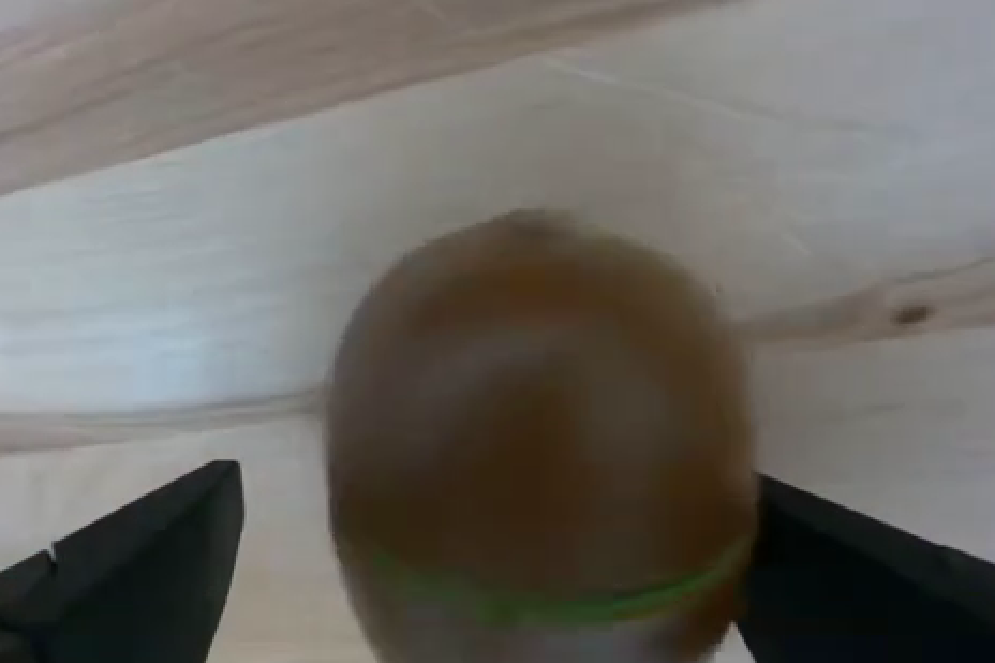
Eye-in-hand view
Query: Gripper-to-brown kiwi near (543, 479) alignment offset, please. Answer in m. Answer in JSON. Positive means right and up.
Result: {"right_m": 0.006, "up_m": 0.014}
